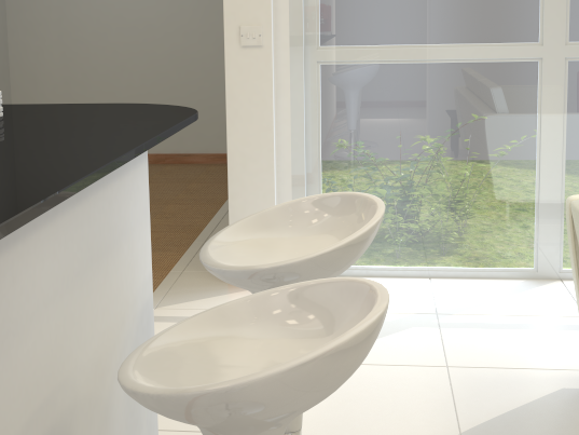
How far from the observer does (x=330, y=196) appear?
2446 mm

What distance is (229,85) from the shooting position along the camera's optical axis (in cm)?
505

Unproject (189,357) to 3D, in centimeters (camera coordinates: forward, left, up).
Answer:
(162, 17, -23)

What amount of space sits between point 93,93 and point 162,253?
3.92 metres

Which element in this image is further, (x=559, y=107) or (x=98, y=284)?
(x=559, y=107)

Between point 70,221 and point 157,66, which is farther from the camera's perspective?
point 157,66

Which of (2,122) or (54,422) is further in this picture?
(2,122)

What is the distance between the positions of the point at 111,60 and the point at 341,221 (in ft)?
24.1

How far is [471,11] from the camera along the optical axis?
5.01m

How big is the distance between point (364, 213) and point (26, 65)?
25.5 ft

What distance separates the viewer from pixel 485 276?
5.30 metres

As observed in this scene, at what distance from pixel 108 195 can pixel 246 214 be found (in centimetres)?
319

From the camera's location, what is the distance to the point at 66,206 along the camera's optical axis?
1.73 m

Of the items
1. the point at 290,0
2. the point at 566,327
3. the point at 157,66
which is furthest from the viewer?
the point at 157,66

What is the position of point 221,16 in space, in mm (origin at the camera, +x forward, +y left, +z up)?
(9131, 658, 1943)

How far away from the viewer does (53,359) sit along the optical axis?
5.51 ft

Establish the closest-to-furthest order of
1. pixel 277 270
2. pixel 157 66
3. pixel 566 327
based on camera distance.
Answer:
pixel 277 270, pixel 566 327, pixel 157 66

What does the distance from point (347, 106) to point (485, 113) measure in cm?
74

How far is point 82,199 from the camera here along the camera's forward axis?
1.83 meters

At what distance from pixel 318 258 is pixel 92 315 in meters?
0.50

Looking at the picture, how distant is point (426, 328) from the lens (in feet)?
14.7

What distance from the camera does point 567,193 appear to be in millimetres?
5172

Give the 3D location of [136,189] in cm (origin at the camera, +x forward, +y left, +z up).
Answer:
(224, 36, 7)
